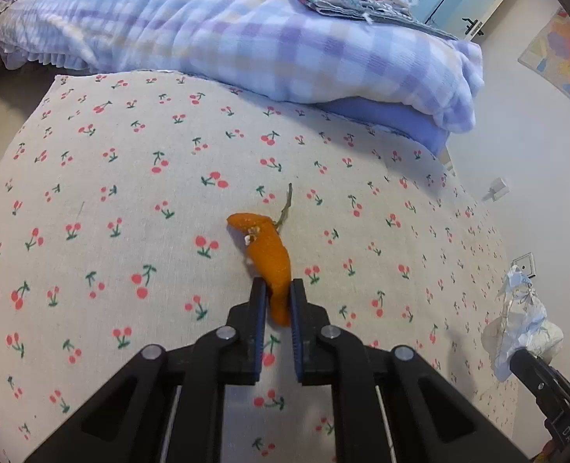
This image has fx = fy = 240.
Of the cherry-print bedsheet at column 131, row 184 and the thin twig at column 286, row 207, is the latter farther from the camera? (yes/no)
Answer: Yes
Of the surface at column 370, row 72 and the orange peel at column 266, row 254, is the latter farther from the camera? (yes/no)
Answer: No
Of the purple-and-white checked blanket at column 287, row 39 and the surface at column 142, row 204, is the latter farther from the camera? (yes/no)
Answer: No
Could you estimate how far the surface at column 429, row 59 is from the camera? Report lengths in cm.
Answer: 14.4 centimeters
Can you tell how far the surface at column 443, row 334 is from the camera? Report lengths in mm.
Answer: 173 millimeters
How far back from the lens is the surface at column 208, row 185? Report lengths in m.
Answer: 0.147 meters
